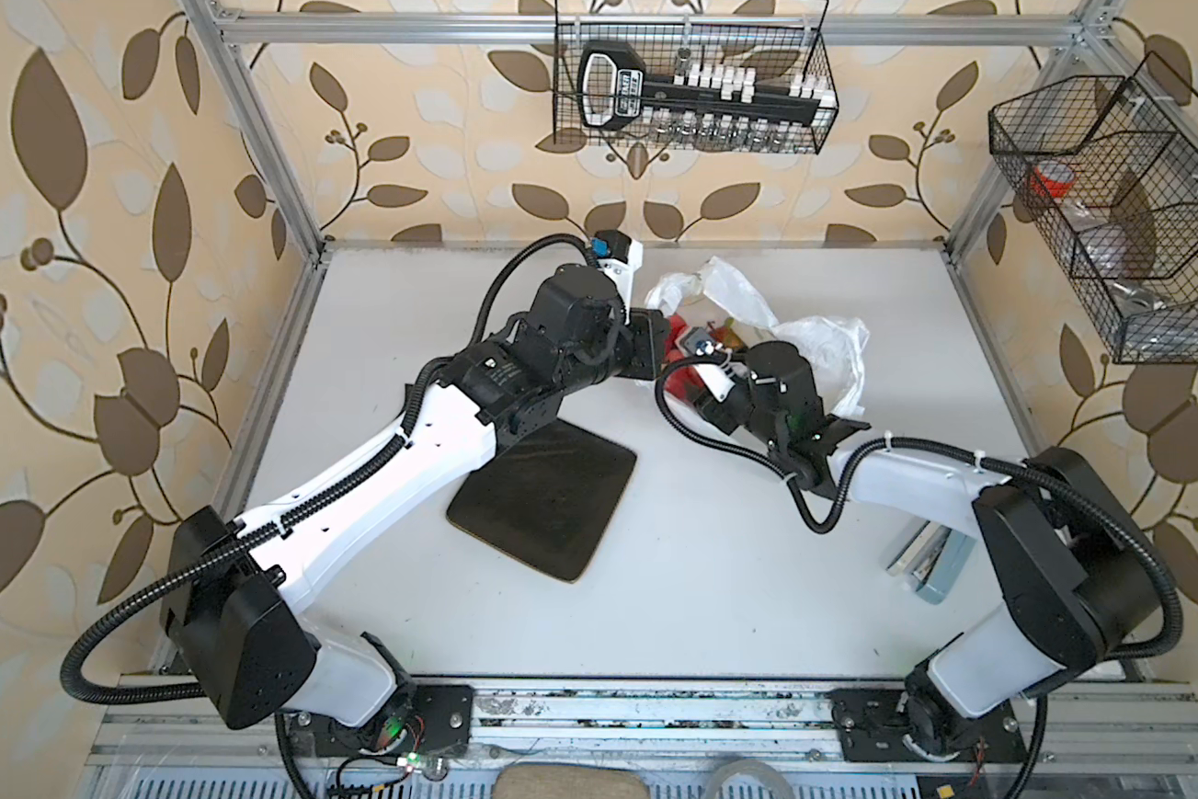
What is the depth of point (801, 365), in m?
0.70
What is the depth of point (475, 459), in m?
0.52
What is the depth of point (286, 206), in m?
1.19
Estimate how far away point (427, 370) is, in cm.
53.8
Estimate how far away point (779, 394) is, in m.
0.71
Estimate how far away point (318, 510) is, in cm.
44.7
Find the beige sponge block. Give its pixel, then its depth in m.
(591, 796), 0.678 m
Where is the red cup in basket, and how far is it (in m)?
(1051, 178), 0.893 m
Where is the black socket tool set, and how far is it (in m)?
(617, 93), 0.863 m
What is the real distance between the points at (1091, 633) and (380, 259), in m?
1.10
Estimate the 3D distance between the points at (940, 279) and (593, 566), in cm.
79.5
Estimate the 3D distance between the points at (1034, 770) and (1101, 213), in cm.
64.1
